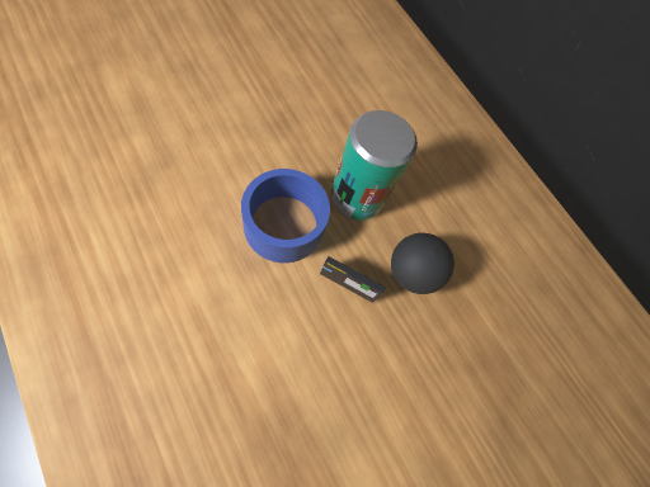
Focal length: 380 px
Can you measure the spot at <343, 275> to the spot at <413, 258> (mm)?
73

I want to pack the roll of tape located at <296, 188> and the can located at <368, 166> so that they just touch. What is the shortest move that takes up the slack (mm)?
19

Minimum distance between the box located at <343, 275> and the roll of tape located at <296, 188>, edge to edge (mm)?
21

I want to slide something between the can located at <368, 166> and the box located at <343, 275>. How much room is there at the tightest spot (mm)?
70

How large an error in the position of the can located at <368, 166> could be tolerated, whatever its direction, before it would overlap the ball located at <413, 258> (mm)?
47

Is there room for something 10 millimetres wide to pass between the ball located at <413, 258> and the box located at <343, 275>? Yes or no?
yes

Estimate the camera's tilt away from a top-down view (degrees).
24

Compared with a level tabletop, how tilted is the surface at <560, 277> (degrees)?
0

